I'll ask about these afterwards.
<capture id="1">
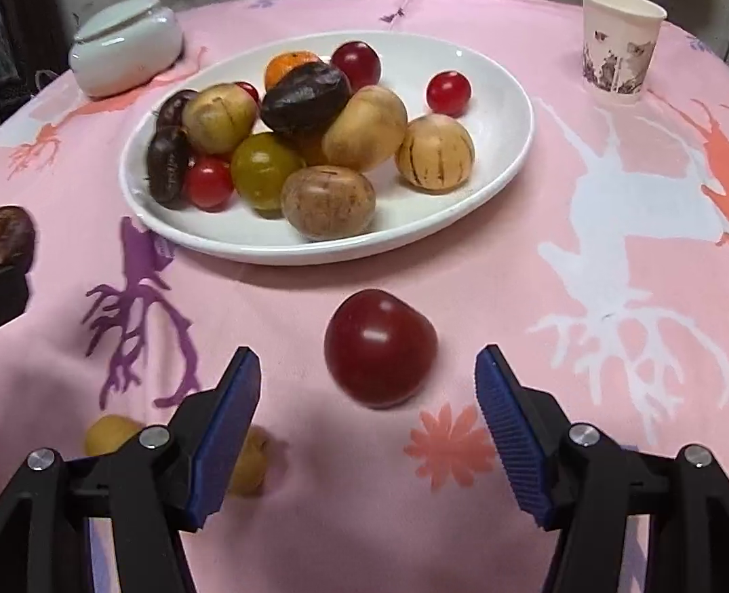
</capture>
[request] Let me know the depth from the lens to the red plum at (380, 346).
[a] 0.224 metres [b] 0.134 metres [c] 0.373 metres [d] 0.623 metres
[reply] b
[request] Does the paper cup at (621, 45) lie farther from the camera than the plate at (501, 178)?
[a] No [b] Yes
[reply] b
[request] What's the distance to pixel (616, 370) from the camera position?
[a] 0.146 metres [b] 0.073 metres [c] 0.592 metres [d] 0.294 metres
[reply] a
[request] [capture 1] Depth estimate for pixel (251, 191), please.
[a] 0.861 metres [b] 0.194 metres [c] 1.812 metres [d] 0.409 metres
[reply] b
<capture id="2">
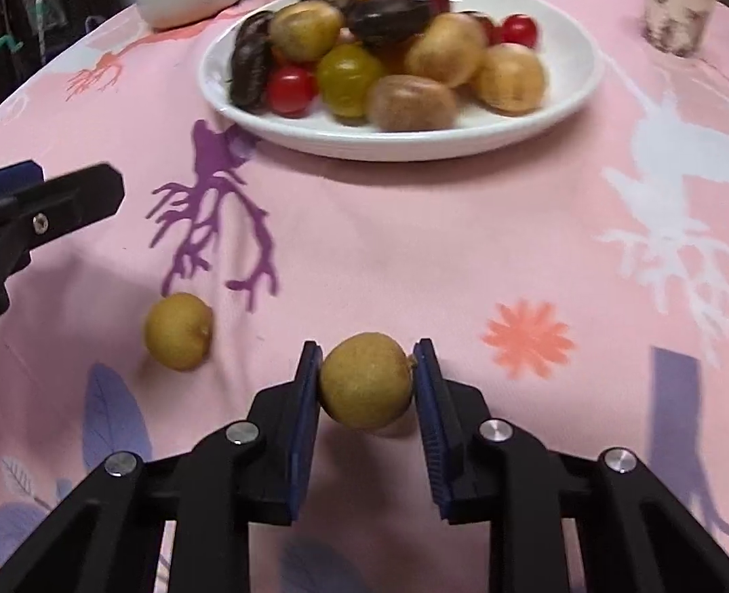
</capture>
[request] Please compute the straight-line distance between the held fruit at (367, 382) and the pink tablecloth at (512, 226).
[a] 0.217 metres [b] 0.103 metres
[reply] b
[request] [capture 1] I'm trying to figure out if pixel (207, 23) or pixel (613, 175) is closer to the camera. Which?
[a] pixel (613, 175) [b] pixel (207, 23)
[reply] a
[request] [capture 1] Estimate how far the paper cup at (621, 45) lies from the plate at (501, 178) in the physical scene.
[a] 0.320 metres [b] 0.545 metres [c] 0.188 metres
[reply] c
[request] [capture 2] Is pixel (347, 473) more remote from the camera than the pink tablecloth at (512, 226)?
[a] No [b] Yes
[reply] a
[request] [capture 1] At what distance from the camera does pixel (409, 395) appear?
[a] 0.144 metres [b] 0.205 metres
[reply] a
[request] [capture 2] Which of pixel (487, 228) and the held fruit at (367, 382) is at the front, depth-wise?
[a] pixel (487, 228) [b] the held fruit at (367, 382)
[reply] b
